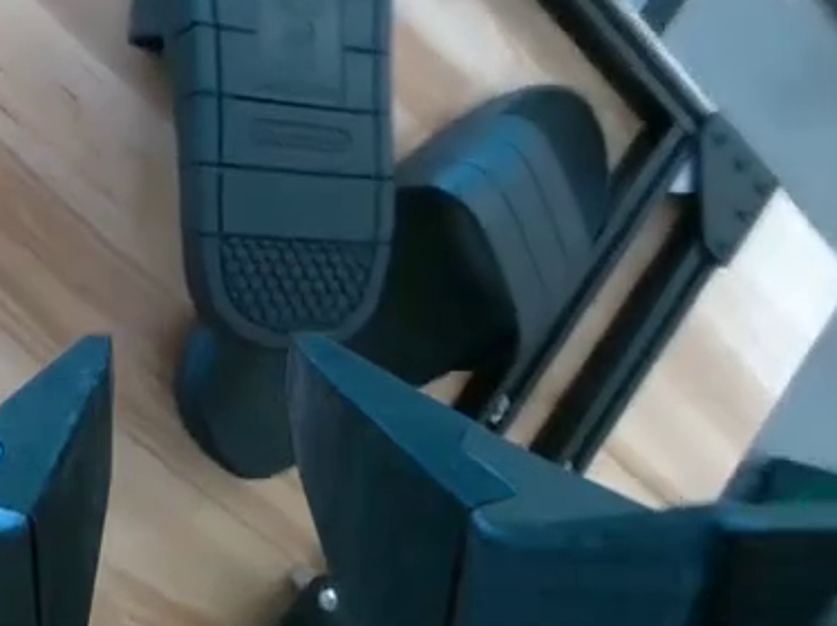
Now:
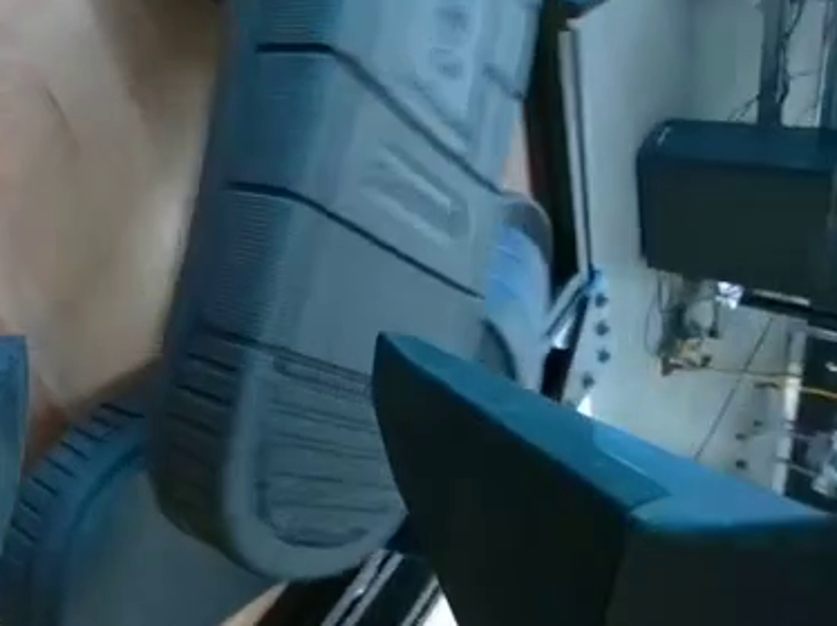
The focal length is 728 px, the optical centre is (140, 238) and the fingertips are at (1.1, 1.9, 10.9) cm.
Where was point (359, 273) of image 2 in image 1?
[261, 188]
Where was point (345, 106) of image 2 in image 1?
[217, 114]
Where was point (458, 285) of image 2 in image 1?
[357, 175]
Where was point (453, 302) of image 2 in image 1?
[353, 187]
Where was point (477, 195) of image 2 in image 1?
[357, 121]
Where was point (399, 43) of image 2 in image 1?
[250, 69]
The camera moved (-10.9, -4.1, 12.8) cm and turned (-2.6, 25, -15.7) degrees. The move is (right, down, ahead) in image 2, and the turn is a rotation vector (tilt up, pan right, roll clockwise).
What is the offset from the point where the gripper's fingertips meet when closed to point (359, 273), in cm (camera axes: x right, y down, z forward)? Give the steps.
In image 1: (261, 188)
Lens distortion: small
Corrected for the turn = (261, 188) rotated by (2.6, -25, 15.7) degrees = (-45, 144)
Disparity in x = -45 - 359 = -404 px
Pixels from centre = -45 - 140 = -185 px
Depth = (focal length * move right - pixels from centre * move ahead) / disparity = (728 * (-10.9) - (-185) * 12.8) / (-404) = (-7935.2 - (-2368)) / (-404) = -5567.2 / (-404) = 13.8 cm
Right of the camera = (x - centre x) * depth / focal length = (359 - 140) * 13.8 / 728 = 4.2 cm
Down from the camera = (y - centre y) * depth / focal length = (273 - 238) * 13.8 / 728 = 0.7 cm
From the fingertips = (right, down, depth) - fingertips = (4.2, 0.7, 13.8) - (1.1, 1.9, 10.9) = (3.1, -1.2, 2.9) cm
Is that point where the fingertips would close? no
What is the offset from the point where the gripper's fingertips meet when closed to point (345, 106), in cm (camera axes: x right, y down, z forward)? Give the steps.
In image 1: (217, 114)
Lens distortion: small
Corrected for the turn = (217, 114) rotated by (2.6, -25, 15.7) degrees = (-68, 55)
Disparity in x = -68 - 345 = -413 px
Pixels from centre = -68 - 140 = -208 px
Depth = (focal length * move right - pixels from centre * move ahead) / disparity = (728 * (-10.9) - (-208) * 12.8) / (-413) = (-7935.2 - (-2662.4)) / (-413) = -5272.8 / (-413) = 12.8 cm
Right of the camera = (x - centre x) * depth / focal length = (345 - 140) * 12.8 / 728 = 3.6 cm
Down from the camera = (y - centre y) * depth / focal length = (106 - 238) * 12.8 / 728 = -2.3 cm
From the fingertips = (right, down, depth) - fingertips = (3.6, -2.3, 12.8) - (1.1, 1.9, 10.9) = (2.5, -4.2, 1.9) cm
Is that point where the fingertips would close? no
